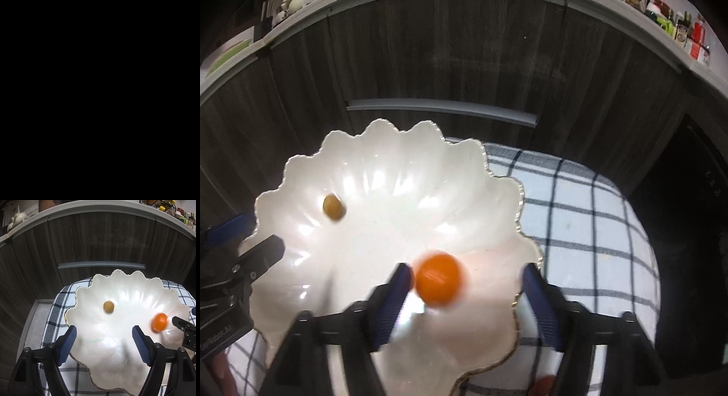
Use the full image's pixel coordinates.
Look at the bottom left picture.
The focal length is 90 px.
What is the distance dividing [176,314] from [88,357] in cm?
23.3

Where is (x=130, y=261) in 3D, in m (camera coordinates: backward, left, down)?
(-0.517, -0.195, -0.230)

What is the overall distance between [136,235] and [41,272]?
26.42 inches

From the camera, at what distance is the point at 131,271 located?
0.565 metres

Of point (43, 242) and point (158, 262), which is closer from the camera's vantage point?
point (43, 242)

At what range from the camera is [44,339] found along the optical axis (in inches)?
6.83

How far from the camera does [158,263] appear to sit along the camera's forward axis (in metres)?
0.493

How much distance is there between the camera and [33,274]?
59.1cm

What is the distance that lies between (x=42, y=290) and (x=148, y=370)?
878 millimetres

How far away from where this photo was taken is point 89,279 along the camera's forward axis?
32.7 cm

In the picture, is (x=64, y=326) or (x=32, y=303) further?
(x=32, y=303)

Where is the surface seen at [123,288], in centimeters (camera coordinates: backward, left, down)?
(-24.8, -6.9, -2.7)

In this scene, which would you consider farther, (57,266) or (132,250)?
(57,266)

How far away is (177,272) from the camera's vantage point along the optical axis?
513 millimetres

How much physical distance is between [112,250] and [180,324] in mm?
490

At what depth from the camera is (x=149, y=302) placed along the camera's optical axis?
0.235 meters

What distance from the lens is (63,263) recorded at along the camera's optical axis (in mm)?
547
